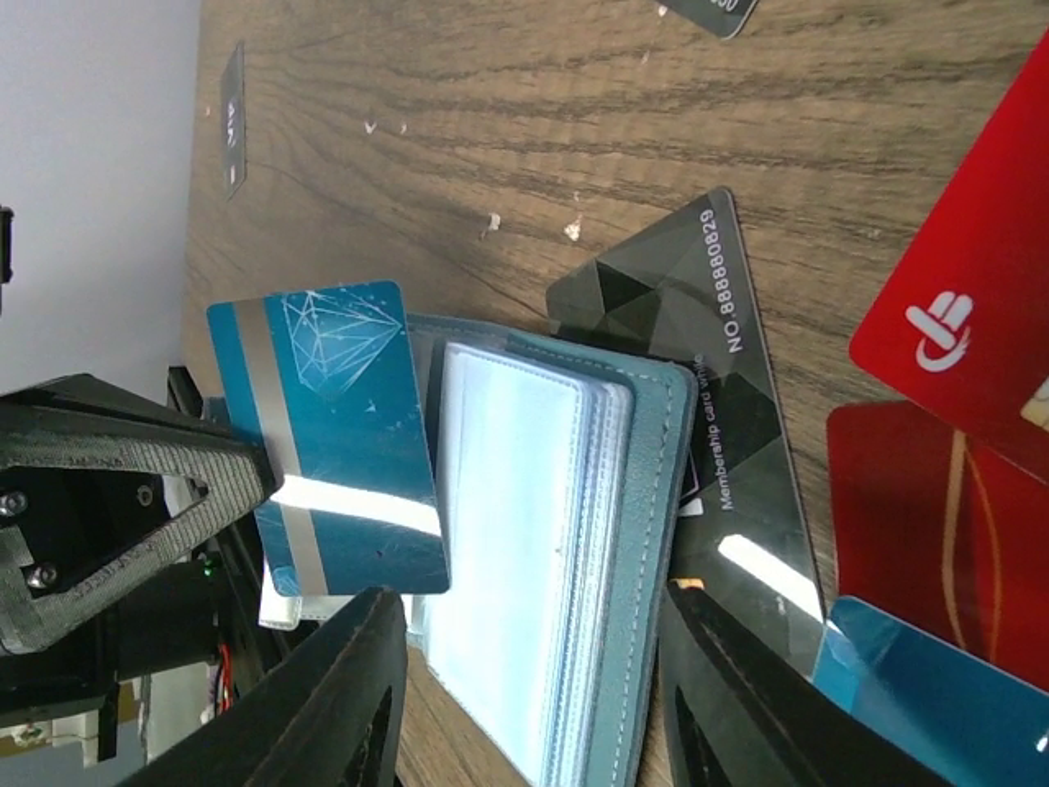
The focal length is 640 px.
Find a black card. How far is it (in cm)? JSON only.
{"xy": [231, 118], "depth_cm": 40.6}
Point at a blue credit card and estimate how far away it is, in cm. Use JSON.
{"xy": [315, 361], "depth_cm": 16.3}
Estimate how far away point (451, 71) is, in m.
0.19
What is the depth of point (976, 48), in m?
0.08
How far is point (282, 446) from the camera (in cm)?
17.0
